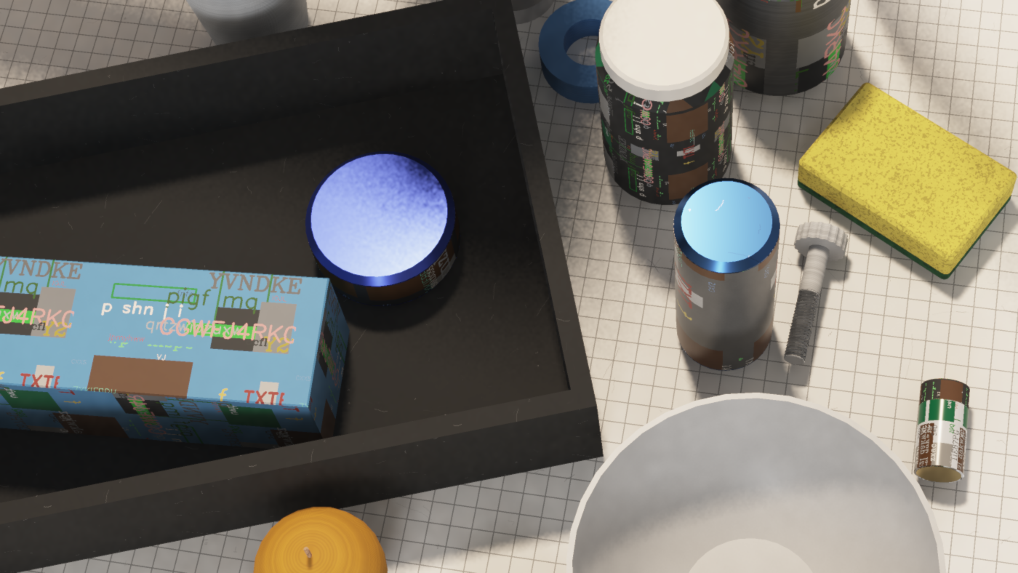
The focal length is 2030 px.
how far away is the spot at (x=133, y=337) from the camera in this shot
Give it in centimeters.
108.0

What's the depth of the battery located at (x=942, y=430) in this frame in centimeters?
106.9

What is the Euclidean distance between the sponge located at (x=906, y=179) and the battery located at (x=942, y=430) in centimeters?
14.8

